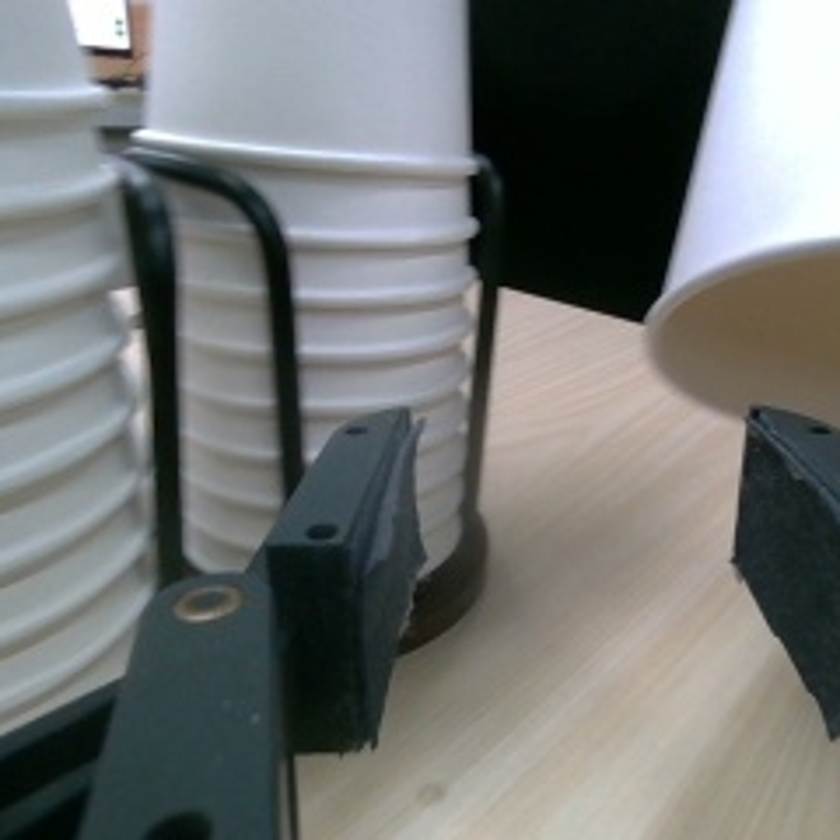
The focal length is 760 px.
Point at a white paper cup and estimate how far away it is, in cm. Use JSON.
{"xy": [320, 75], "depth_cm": 16.4}
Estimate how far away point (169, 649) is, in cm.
6.5
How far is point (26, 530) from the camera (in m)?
0.130
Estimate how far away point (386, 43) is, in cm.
16.8
